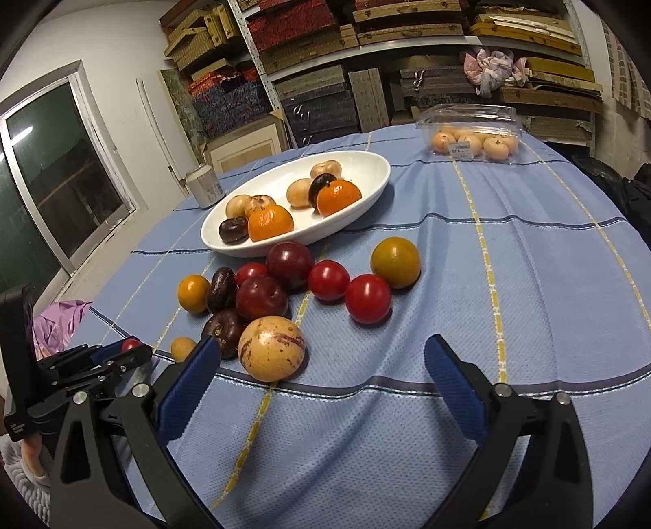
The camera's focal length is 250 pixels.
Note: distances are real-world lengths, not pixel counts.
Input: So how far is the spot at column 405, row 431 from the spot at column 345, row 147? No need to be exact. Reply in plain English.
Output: Close to 53 cm.
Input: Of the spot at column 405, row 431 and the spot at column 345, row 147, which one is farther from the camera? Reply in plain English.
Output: The spot at column 345, row 147.
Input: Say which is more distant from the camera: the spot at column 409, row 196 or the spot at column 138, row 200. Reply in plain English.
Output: The spot at column 138, row 200 sits farther back.
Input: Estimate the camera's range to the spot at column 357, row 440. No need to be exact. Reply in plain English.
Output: Roughly 11 cm from the viewpoint.
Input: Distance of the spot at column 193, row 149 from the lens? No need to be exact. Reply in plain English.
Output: 142 cm or so.
